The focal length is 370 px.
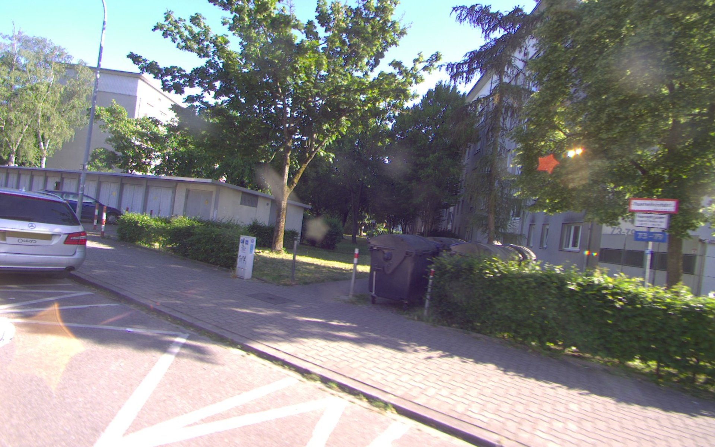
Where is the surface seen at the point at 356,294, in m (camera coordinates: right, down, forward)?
(-0.05, 1.28, 8.03)

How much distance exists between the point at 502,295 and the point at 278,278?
17.4 feet

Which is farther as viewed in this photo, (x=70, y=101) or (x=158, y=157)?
(x=70, y=101)

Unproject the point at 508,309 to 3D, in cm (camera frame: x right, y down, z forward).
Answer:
(236, 115, 579)

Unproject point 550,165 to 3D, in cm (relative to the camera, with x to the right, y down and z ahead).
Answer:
(522, -178, 1004)

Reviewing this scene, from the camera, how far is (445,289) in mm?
6374

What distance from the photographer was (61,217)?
20.2ft

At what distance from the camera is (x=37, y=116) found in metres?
41.5

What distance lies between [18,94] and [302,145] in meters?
41.0

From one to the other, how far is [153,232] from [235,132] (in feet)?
17.8

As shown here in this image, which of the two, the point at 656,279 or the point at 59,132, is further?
the point at 59,132

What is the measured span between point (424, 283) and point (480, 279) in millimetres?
1642

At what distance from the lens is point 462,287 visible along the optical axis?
20.3ft

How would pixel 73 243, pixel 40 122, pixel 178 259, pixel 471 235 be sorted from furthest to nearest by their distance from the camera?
pixel 40 122 > pixel 471 235 > pixel 178 259 > pixel 73 243

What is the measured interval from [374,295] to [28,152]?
50660mm

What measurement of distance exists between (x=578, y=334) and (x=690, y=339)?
1.22 m

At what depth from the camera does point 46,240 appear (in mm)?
5778

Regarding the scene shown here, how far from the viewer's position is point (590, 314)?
5142 mm

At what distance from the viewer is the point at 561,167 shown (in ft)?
31.7

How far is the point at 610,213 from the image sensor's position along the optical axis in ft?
24.1

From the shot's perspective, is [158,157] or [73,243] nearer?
[73,243]

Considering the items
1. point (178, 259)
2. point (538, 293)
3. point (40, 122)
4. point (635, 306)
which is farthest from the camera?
point (40, 122)

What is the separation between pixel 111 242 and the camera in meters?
12.1
